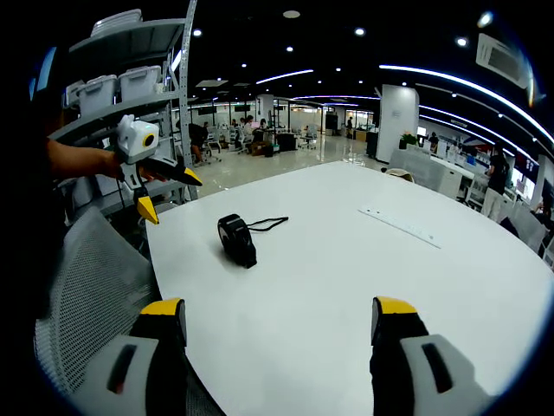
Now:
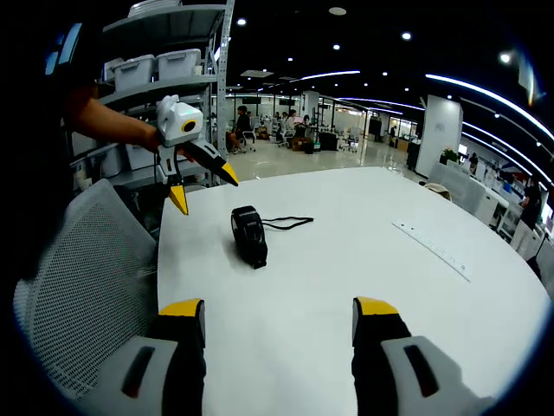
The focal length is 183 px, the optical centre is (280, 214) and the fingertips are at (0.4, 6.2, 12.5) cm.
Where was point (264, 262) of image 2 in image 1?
[255, 262]
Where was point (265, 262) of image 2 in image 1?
[255, 261]
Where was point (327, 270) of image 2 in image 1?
[311, 260]
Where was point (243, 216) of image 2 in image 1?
[230, 223]
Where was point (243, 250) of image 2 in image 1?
[234, 253]
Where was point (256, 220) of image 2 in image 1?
[243, 225]
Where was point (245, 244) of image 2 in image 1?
[235, 248]
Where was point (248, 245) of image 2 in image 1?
[239, 249]
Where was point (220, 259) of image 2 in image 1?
[213, 265]
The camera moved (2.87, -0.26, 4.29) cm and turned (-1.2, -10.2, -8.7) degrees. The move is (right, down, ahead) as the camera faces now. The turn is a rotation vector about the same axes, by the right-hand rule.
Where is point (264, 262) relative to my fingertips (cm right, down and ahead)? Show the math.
Match in image 1: (255, 262)
Lens distortion: small
With the camera's turn undone = (255, 262) rotated by (1.2, 10.2, 8.7) degrees = (281, 256)
Shift in x = 281 - 264 = 17 px
Pixels from centre = 281 - 280 = 1 px
Depth = (focal length * move right - pixels from centre * move ahead) / shift = (183 * 2.87 - 1 * 4.29) / 17 = (525.21 - 4.29) / 17 = 520.92 / 17 = 30.6 cm
Right of the camera: about -2.7 cm
Down from the camera: about 8.4 cm
From the fingertips = (right, down, depth) - fingertips = (-2.7, 8.4, 30.6) - (0.4, 6.2, 12.5) = (-3.1, 2.2, 18.1) cm
Would the fingertips close on that exact spot? no
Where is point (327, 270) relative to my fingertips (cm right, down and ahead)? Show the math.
Match in image 1: (311, 260)
Lens distortion: too large to triangulate
Depth by eye: about 30.5 cm
Right of the camera: about 8.4 cm
Down from the camera: about 10.0 cm
From the fingertips = (right, down, depth) - fingertips = (8.4, 10.0, 30.5) - (0.4, 6.2, 12.5) = (8.0, 3.8, 18.0) cm
Would the fingertips close on that exact spot? no
